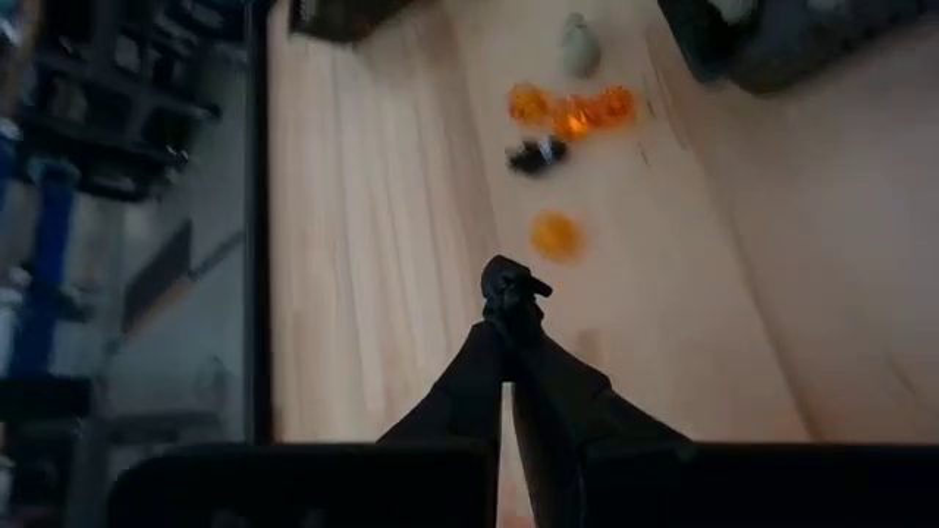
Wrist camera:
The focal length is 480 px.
The camera depth at the orange ball at [555, 232] is 24 cm.
